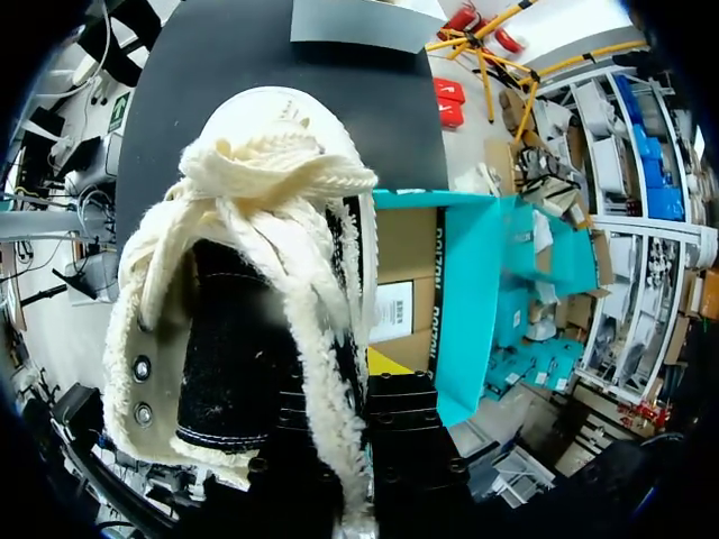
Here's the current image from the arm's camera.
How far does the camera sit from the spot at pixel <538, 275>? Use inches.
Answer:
38.5 inches
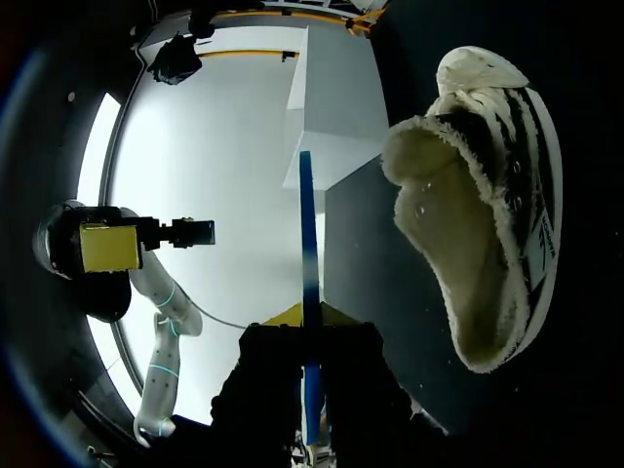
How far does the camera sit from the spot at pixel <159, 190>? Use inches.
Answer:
49.2 inches
